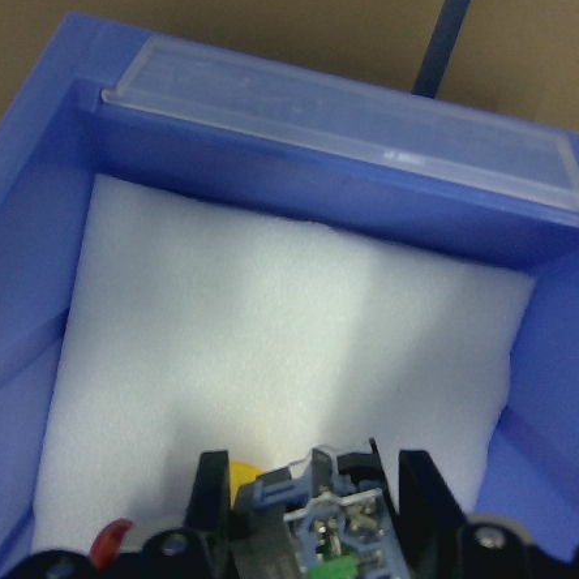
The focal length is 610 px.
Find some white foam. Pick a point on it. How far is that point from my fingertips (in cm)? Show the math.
Where the fingertips would meet: at (313, 484), depth ≈ 16.0 cm
White foam: at (258, 337), depth ≈ 23.4 cm
Forward = object depth - fingertip depth = 23.4 - 16.0 = 7.4 cm
Right of the fingertips ≈ -1.6 cm
Down from the fingertips ≈ -3.0 cm
Distance = sqrt(forward^2 + right^2 + down^2) = sqrt(7.4^2 + (-1.6)^2 + (-3.0)^2) = 8.1 cm
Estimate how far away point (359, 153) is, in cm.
18.8
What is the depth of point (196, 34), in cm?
24.6
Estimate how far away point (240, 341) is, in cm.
23.3
